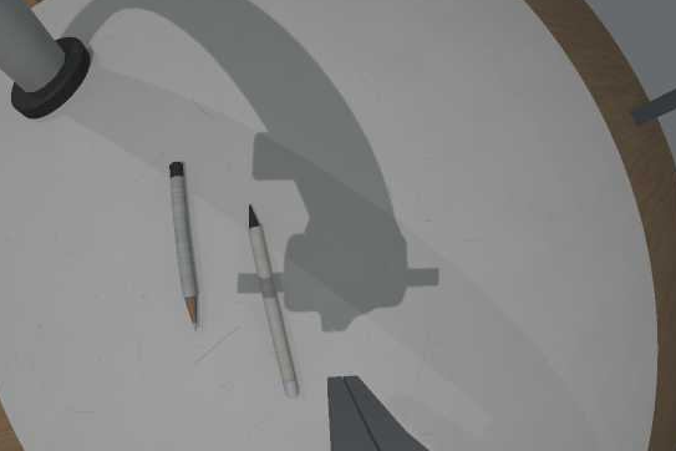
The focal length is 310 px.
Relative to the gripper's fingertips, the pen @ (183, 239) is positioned 9.5 centimeters left, 7.2 centimeters up and 5.1 centimeters forward.
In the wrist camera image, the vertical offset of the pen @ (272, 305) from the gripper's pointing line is 3.0 centimeters up.
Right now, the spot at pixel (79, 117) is 28.5 centimeters from the gripper tips.
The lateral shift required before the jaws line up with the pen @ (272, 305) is 3.7 centimeters left.
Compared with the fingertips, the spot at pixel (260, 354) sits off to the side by 4.5 centimeters left.
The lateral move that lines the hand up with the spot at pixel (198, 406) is 9.0 centimeters left.
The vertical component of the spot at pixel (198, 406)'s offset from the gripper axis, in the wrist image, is 4.2 centimeters down.
